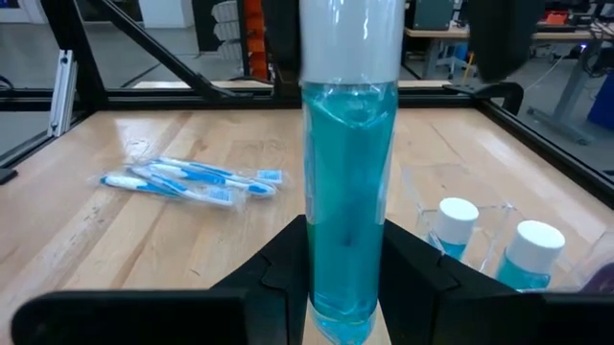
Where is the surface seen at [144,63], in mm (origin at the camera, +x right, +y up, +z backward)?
(-1934, 1300, -3636)

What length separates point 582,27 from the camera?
2026mm

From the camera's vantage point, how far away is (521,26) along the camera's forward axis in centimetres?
7.4

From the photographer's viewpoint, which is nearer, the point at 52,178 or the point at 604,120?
the point at 52,178

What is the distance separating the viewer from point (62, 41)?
0.504 meters

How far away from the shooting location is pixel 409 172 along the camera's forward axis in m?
0.402

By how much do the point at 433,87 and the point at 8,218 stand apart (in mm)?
691

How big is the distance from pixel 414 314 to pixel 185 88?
25.54 inches

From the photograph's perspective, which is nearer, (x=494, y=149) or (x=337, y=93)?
(x=337, y=93)

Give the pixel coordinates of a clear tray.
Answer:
(481, 230)

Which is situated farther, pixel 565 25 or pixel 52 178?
pixel 565 25

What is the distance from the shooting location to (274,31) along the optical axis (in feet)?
0.247

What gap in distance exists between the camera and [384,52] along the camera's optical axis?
7.1 cm

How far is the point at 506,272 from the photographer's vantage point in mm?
180

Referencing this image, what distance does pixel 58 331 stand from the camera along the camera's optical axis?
1.38 inches

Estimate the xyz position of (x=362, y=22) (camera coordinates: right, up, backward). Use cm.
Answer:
(1.2, 3.3, -6.7)

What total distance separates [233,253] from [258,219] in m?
0.049

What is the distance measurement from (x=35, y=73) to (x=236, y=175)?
3.968 m
